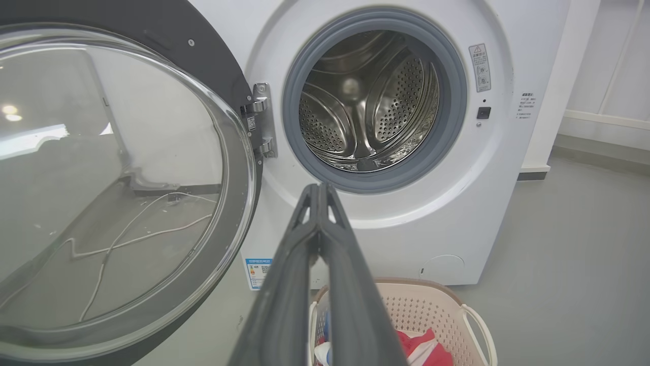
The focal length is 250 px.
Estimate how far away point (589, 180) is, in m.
1.137
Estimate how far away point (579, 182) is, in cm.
113.4
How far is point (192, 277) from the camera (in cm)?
32.0
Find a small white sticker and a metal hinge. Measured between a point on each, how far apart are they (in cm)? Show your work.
Small white sticker: pixel (477, 50), depth ~ 41.5 cm
Metal hinge: pixel (256, 111), depth ~ 43.2 cm
Gap in the image plane ~ 39.6 cm
Depth gap = 43.2 - 41.5 = 1.7 cm
Straight-line distance = sqrt(gap in the image plane**2 + depth gap**2) = sqrt(39.6**2 + 1.7**2) = 39.6 cm
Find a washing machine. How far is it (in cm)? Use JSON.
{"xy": [335, 113], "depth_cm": 84.6}
